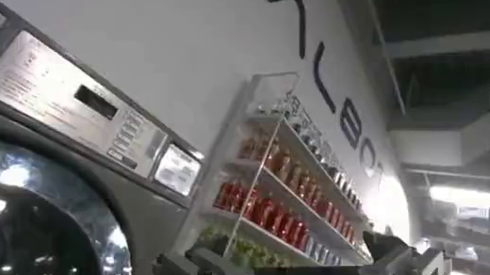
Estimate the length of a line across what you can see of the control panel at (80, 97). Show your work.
Physical size ≈ 10.7 cm
Edges: (61, 133), (91, 78)
Size in pixels = √((91 - 61)² + (133 - 78)²) = 63 px
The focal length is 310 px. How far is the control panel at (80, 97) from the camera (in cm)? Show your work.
Distance from the camera = focal length × physical size / size in pixels = 310 × 10.7 / 63 = 52.7 cm
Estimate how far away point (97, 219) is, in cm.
58.6
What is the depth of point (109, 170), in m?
0.59
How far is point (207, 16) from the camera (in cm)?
187.0
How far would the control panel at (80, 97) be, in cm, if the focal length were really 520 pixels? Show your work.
Distance from the camera = focal length × physical size / size in pixels = 520 × 10.7 / 63 = 88.3 cm
